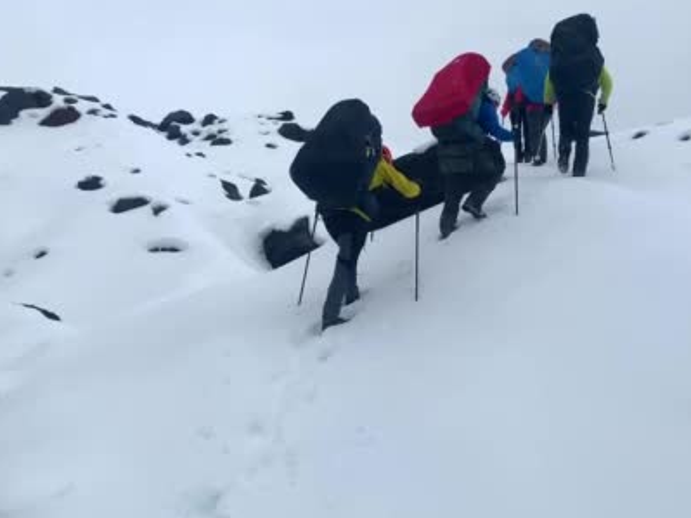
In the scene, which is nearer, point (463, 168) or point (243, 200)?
point (463, 168)

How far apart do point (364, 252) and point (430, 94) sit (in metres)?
3.08

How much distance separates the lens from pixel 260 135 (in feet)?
134

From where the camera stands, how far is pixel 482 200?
28.9 feet

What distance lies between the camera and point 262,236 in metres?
22.0

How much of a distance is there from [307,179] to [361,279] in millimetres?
2436

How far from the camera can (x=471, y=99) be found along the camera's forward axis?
7663mm

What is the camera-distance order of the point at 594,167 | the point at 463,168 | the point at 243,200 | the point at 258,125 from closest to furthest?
1. the point at 463,168
2. the point at 594,167
3. the point at 243,200
4. the point at 258,125

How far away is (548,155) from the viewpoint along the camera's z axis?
13.0 meters

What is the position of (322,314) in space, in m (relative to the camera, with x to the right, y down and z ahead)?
(-0.27, 0.67, 7.80)

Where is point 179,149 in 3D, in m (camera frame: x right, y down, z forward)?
(-7.98, -5.28, 31.62)

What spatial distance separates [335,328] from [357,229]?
1.20m

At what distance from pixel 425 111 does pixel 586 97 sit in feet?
10.5

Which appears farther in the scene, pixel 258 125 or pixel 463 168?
pixel 258 125

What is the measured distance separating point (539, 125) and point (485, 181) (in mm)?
3473

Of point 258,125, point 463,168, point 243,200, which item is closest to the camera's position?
point 463,168

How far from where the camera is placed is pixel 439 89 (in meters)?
7.82

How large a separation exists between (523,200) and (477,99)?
77.7 inches

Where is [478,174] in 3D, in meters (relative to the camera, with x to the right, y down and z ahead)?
(1.75, -1.12, 8.21)

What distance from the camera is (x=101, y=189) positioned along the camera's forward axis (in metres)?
23.6

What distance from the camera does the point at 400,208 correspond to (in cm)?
871

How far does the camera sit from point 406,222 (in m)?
10.6
